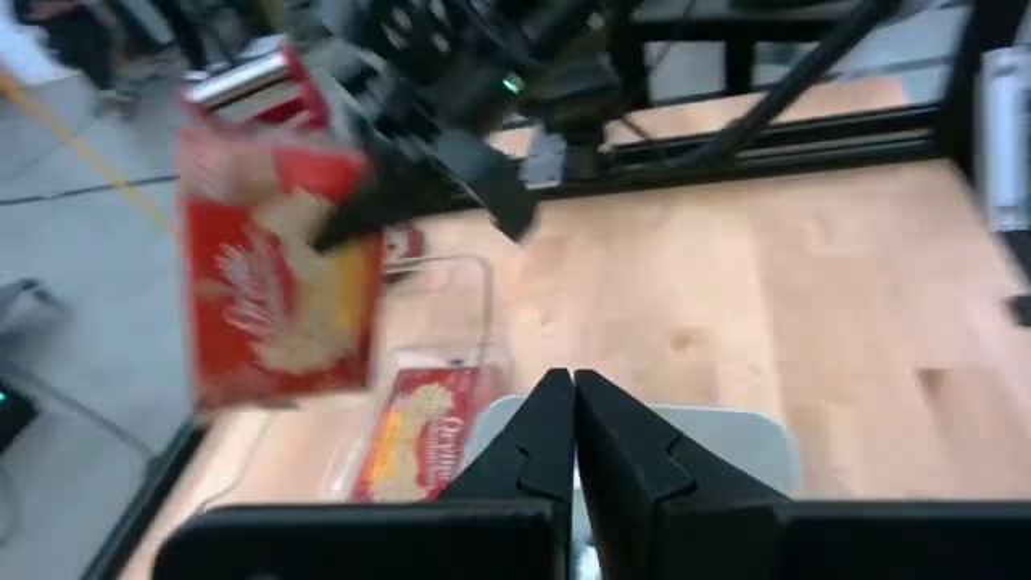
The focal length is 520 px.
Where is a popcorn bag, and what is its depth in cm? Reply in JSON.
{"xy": [281, 298], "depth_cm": 28.4}
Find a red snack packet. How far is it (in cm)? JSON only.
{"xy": [438, 400], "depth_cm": 43.6}
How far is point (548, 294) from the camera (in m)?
0.535
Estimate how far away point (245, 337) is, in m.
0.283
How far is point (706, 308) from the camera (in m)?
0.470
